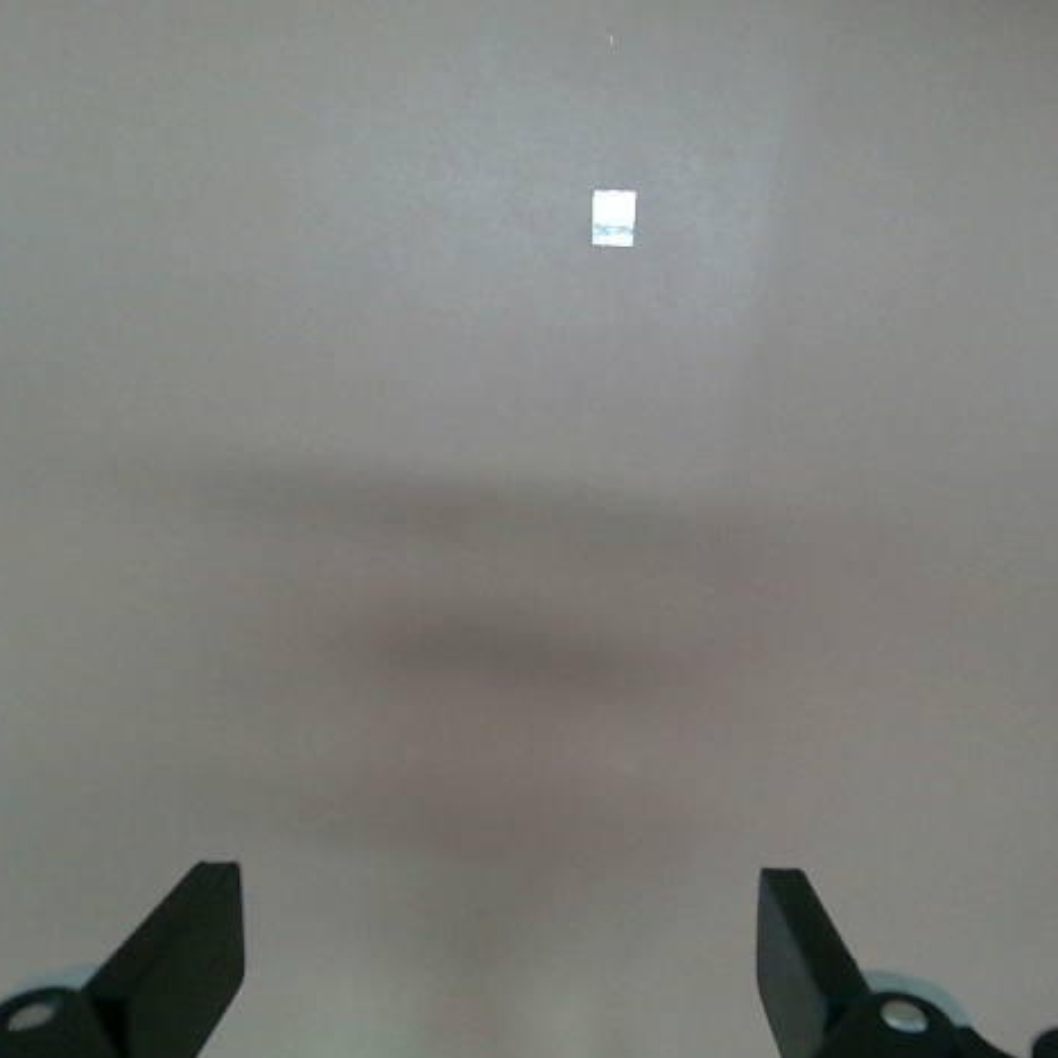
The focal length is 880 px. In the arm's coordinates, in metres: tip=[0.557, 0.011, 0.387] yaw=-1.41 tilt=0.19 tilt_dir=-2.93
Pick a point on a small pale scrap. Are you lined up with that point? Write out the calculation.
Small pale scrap: at (613, 204)
Going straight down, the gripper lands at: (533, 477)
Gap right in the picture ≈ 0.050 m
Gap up in the picture ≈ 0.157 m
Picture right, in the arm's axes = (cos(yaw), sin(yaw)) = (cos(-1.41), sin(-1.41)) = (0.160, -0.987)
Picture up, in the arm's axes = (-sin(yaw), cos(yaw)) = (0.987, 0.160)
Move = gap right · picture right + gap up · picture up = 0.050 · (0.160, -0.987) + 0.157 · (0.987, 0.160) = (0.163, -0.024) m
Target = tip + move = (0.557, 0.011) + (0.163, -0.024) = (0.720, -0.013) m
Length of the move = √(0.163² + (-0.024)²) = 0.165 m
Lined up (within 0.02 m)? 0.165 ≥ 0.02, so no
